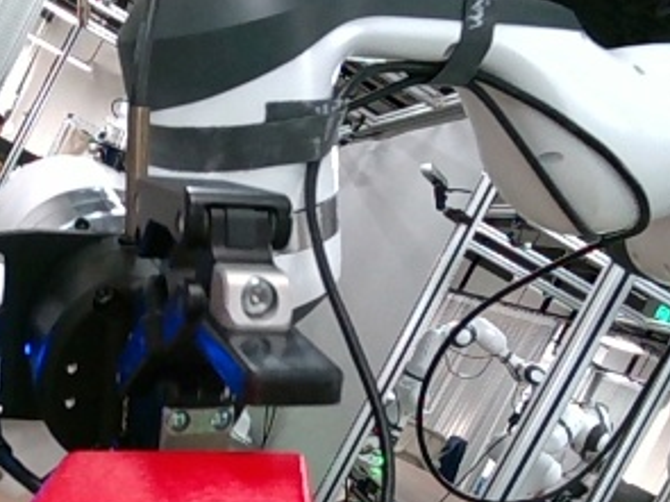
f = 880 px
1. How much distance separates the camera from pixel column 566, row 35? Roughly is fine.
49 cm
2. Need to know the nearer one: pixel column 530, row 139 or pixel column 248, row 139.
pixel column 248, row 139
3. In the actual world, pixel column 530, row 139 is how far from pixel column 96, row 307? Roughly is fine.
30 cm
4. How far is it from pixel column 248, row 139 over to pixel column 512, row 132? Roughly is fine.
19 cm
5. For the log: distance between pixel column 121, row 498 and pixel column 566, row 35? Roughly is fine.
40 cm
